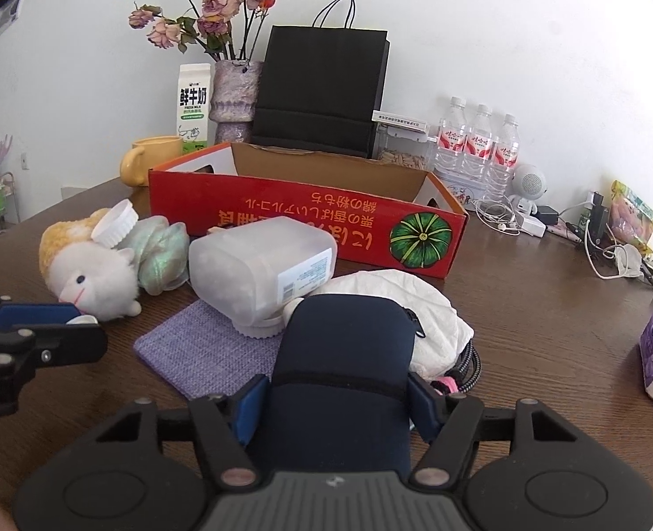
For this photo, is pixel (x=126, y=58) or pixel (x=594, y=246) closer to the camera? Pixel (x=594, y=246) is nearer the lens.
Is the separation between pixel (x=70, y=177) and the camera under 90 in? Yes.
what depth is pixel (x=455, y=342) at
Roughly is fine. Pixel (x=455, y=342) sits about 7 in away.
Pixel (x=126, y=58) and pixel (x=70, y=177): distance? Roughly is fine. Looks like 21 in.
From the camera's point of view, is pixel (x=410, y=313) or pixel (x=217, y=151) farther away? I'd go with pixel (x=217, y=151).
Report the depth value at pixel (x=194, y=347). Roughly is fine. About 7 in.
